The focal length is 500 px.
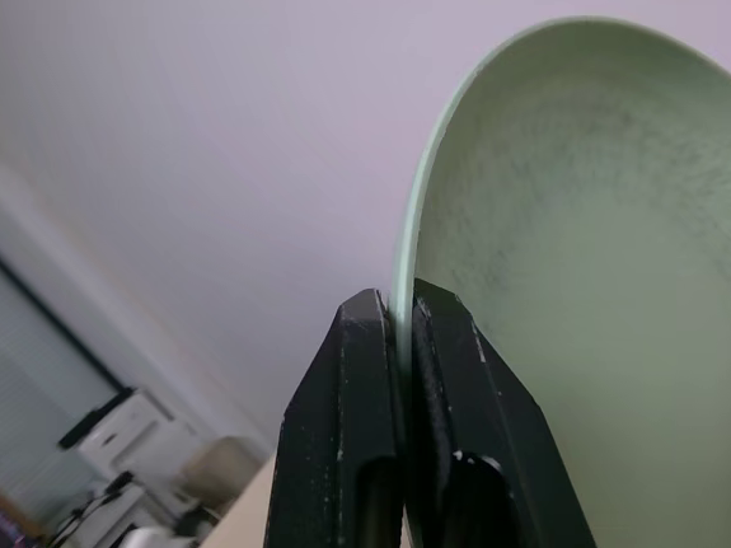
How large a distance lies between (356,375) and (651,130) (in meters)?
0.150

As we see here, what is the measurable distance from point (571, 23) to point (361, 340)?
0.110 m

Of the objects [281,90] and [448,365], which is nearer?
[448,365]

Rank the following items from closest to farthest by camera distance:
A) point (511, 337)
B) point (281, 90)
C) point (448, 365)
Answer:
point (448, 365)
point (511, 337)
point (281, 90)

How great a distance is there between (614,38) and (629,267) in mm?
67

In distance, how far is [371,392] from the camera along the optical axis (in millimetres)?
64

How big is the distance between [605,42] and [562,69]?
0.059 feet

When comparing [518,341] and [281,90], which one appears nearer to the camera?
[518,341]

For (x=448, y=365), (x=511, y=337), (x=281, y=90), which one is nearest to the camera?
(x=448, y=365)

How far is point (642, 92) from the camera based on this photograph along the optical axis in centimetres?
16.1

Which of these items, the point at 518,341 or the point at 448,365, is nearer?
the point at 448,365

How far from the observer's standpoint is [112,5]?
2.736ft

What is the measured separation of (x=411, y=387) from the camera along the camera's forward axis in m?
0.074

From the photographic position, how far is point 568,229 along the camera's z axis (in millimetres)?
144

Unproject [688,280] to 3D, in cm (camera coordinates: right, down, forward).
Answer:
(10.6, 0.2, 16.8)

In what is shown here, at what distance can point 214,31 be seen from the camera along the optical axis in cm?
78.8

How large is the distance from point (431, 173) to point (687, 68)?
114 millimetres

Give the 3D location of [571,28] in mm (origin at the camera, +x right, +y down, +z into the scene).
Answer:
(54, -65, 133)

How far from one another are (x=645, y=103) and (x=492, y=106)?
0.235ft

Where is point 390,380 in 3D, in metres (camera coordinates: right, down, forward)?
(0.003, 0.014, 0.067)

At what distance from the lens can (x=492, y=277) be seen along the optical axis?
12.4cm

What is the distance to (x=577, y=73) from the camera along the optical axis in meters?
0.144

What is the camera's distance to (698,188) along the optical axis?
0.581 feet
